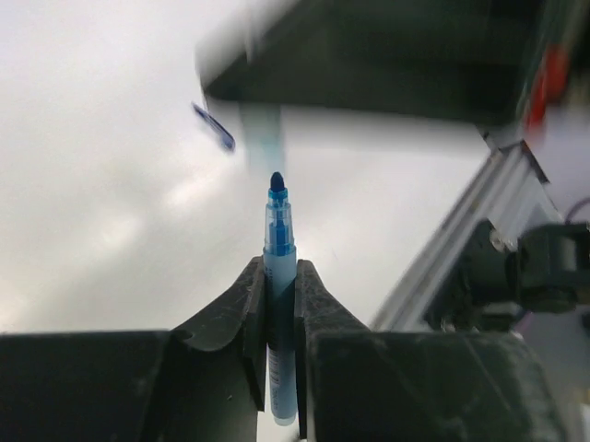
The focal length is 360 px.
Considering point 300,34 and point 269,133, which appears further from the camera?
point 269,133

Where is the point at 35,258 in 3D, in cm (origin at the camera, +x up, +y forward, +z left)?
(-2.1, 23.5, 17.2)

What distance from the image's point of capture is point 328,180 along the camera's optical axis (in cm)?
38.5

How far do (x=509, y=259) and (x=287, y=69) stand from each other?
0.40 metres

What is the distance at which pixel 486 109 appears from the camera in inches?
3.81

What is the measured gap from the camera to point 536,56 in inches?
3.59

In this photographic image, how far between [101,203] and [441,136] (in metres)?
0.45

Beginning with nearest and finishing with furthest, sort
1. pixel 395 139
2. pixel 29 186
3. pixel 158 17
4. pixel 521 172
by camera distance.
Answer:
1. pixel 29 186
2. pixel 158 17
3. pixel 395 139
4. pixel 521 172

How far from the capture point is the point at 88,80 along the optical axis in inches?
10.83

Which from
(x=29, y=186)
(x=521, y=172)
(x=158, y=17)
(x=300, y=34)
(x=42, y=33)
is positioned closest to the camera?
(x=300, y=34)

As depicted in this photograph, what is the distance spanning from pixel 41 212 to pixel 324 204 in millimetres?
243

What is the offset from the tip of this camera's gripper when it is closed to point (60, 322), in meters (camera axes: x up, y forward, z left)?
(-0.047, 0.085, 0.150)

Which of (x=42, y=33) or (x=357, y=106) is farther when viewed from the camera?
(x=42, y=33)

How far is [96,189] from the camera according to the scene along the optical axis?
0.26 m

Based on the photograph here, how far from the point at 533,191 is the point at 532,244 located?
32.0 cm

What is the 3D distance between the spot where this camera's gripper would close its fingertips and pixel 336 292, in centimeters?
22.1

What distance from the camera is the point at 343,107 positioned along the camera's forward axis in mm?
97

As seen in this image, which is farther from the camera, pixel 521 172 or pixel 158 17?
pixel 521 172

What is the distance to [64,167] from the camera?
25.4 cm

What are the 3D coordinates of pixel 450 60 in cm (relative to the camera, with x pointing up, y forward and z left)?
(4.4, 9.5, -4.1)

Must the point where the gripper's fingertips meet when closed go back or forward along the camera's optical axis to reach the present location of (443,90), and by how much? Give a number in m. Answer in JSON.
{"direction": "back", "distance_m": 0.052}

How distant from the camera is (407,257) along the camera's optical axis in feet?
1.40

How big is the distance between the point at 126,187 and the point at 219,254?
0.09 m

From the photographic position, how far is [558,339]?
22.28 inches

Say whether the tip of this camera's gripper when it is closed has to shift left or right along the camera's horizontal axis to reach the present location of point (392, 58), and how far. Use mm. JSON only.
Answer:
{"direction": "right", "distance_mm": 31}

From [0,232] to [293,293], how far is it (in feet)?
0.72

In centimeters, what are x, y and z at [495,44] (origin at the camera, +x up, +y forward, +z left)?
(4.7, 9.2, -5.1)
